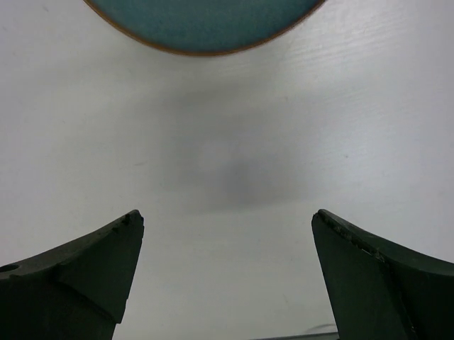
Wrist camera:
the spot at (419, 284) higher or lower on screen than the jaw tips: Lower.
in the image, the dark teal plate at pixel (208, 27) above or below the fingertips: Above.
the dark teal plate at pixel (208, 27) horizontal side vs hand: Left.
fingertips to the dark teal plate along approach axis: 4.7 inches.
